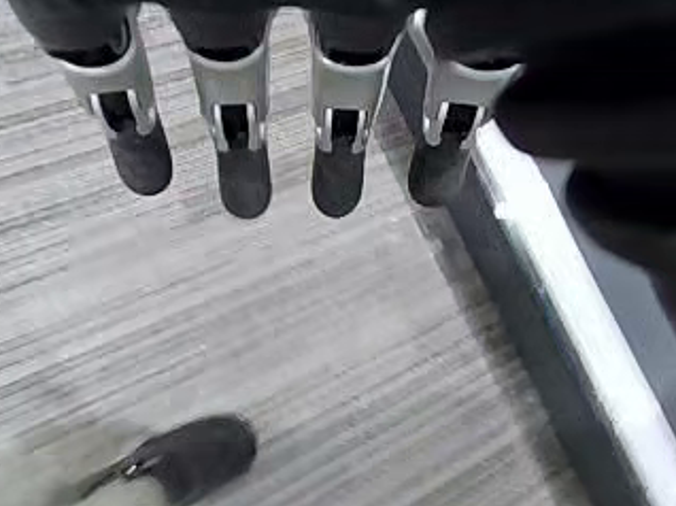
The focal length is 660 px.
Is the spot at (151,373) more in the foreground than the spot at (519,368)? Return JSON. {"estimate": true}
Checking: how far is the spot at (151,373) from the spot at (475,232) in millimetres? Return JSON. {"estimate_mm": 311}
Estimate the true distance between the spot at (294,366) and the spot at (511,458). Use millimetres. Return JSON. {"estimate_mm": 222}
